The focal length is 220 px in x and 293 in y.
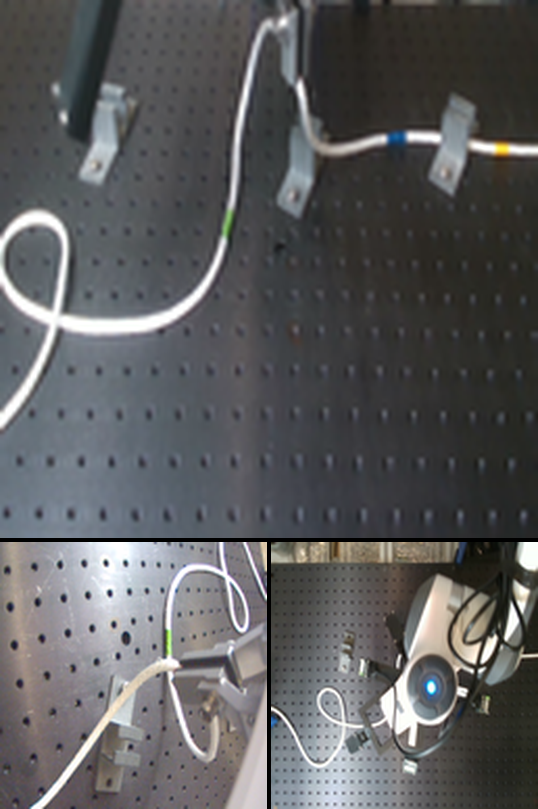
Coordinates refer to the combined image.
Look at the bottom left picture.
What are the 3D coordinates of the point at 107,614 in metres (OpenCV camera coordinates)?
(-0.027, -0.046, 0.209)

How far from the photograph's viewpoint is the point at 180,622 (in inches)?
10.62

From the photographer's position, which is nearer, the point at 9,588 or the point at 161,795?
the point at 9,588

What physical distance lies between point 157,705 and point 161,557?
135 millimetres

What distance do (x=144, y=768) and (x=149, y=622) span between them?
122 millimetres

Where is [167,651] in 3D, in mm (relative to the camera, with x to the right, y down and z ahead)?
(37, -22, 250)

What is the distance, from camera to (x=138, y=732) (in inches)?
7.76

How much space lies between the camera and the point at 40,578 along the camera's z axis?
0.559ft

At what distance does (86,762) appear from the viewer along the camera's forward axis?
0.640 feet

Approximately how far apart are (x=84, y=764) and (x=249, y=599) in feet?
1.287

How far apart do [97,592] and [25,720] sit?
0.370 feet

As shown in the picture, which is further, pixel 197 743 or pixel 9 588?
pixel 197 743

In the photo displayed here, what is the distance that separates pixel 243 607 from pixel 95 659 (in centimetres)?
31.1

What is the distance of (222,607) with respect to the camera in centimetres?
33.1

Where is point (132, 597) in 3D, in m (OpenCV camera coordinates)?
(-0.003, -0.064, 0.227)

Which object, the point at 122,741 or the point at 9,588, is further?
the point at 122,741

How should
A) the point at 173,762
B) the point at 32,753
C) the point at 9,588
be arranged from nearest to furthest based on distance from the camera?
the point at 9,588 < the point at 32,753 < the point at 173,762

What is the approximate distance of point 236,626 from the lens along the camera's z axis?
0.350m

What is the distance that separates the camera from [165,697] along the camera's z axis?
0.254 metres

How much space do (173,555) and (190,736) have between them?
0.597ft

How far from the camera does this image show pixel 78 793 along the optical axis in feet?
0.621

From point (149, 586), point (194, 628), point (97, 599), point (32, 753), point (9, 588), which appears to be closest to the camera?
point (9, 588)

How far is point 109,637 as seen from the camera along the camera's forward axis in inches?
8.30
